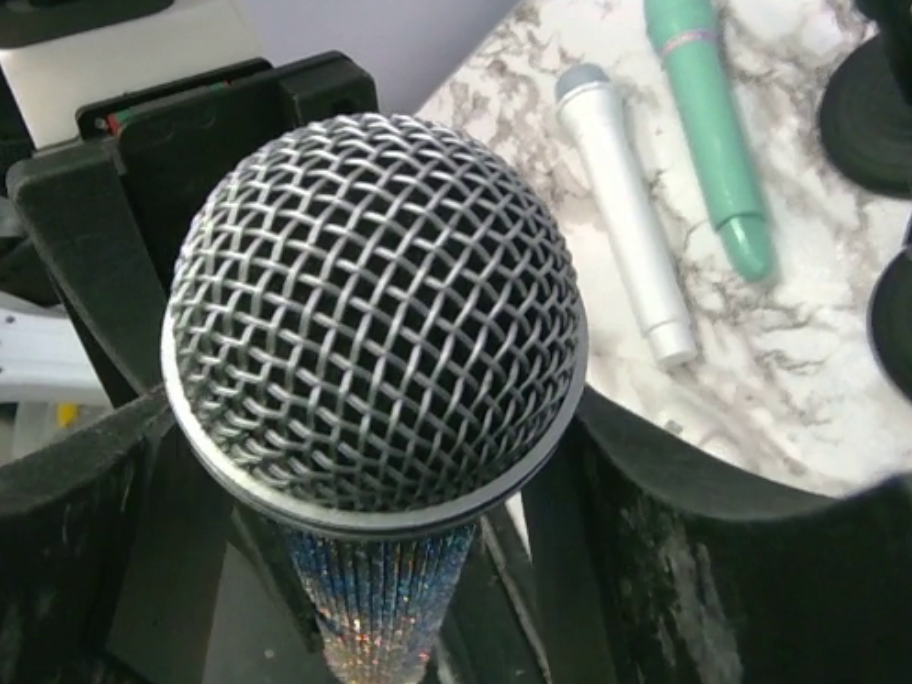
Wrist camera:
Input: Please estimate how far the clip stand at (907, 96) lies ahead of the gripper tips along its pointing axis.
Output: approximately 23.1 centimetres
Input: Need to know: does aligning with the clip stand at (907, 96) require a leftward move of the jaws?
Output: no
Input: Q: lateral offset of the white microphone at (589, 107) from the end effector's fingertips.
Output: right by 13.8 centimetres
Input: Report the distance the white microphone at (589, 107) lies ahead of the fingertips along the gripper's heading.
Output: approximately 32.9 centimetres
